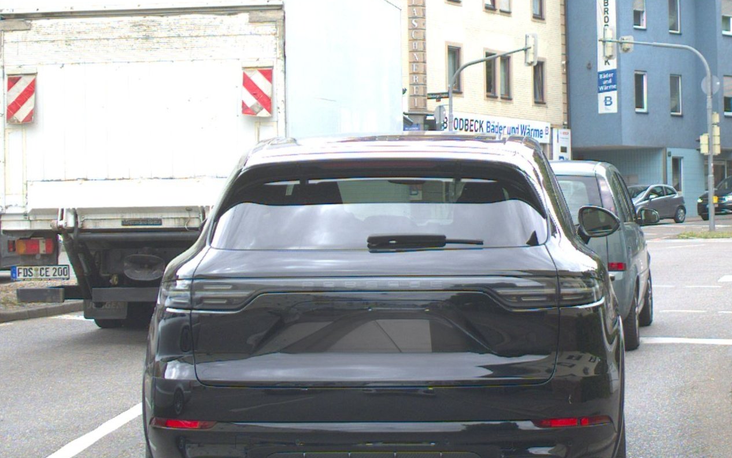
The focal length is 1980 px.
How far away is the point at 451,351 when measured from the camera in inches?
285

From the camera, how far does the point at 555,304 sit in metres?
7.45

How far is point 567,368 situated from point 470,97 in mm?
62492

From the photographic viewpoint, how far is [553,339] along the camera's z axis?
7.41 metres

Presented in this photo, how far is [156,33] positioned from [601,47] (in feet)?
202

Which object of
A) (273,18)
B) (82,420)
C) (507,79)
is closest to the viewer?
(82,420)

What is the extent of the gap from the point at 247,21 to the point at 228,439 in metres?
9.33

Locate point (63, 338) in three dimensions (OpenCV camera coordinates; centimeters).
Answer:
(-279, 100, 1835)

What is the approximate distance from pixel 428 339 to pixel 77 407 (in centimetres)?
598

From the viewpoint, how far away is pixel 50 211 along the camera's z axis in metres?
16.7

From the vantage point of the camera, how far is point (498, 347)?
736 centimetres

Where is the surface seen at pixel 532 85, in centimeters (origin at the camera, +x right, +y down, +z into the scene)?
(621, -530, 7368)

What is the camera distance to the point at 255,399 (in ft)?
24.6

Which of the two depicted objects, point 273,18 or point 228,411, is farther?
point 273,18

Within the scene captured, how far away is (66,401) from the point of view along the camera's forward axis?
13.3 metres

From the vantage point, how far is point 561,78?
75.9 meters

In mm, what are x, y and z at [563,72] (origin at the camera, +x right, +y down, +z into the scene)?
(7598, -5968, 76015)

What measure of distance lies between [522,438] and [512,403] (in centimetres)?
14

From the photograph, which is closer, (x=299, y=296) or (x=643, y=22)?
(x=299, y=296)

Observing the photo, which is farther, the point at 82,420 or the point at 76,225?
the point at 76,225

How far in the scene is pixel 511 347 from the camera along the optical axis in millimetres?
7375

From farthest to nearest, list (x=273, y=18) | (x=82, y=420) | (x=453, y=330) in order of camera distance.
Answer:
(x=273, y=18), (x=82, y=420), (x=453, y=330)

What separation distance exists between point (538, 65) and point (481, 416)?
67.4 metres
